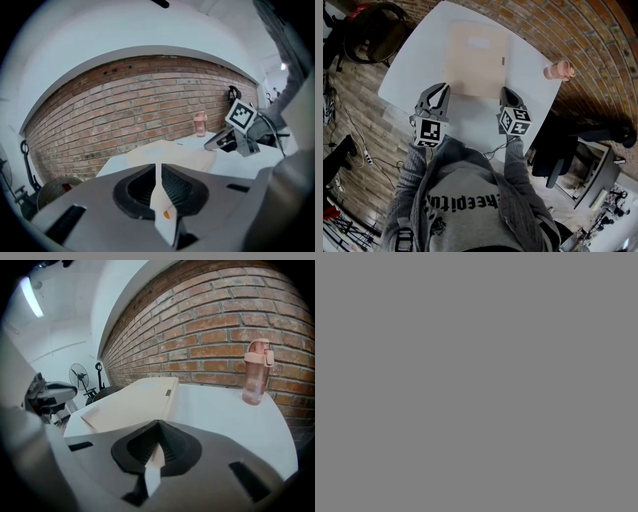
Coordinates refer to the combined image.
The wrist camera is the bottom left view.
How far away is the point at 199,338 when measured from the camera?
0.26 m

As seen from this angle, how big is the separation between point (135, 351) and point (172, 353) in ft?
1.19

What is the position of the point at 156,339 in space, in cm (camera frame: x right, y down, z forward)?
(-1.8, -27.7, 41.8)

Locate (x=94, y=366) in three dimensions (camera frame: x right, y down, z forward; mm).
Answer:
(-2079, -571, 1935)

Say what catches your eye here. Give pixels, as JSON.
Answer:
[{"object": "folder", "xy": [132, 403]}]

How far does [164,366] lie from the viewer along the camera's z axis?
453 mm

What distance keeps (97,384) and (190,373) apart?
2.73 meters

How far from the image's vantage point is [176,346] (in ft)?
1.15

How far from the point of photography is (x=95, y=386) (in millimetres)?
1973

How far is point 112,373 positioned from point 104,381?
1022 millimetres

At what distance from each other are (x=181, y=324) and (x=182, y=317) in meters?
0.03

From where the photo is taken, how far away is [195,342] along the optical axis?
28.2 centimetres

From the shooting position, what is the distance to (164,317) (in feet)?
1.05

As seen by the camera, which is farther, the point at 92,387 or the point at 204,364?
the point at 92,387

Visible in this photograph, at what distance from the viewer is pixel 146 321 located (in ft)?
1.33

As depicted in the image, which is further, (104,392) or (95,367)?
(95,367)

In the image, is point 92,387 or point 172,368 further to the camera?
point 92,387

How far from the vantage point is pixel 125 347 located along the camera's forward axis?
0.70 meters
